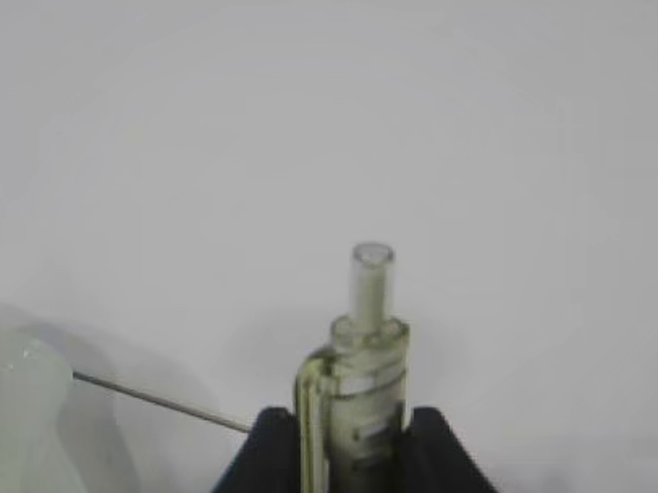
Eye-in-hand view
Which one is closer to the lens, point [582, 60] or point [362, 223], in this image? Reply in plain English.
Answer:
Weighing point [582, 60] against point [362, 223] for camera distance, the nearer is point [362, 223].
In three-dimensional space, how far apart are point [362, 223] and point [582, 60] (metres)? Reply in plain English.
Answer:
Measured point to point, point [362, 223] and point [582, 60] are 0.187 metres apart.
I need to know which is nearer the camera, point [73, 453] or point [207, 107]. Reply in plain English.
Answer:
Of point [73, 453] and point [207, 107], nearest the camera position is point [73, 453].
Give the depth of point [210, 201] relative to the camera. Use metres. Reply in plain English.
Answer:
Along the camera's viewing axis, point [210, 201] is 0.432 metres out.
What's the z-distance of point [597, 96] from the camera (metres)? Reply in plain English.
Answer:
Along the camera's viewing axis, point [597, 96] is 0.460 metres out.
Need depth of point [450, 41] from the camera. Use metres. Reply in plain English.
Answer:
Looking through the camera, point [450, 41] is about 0.513 metres away.
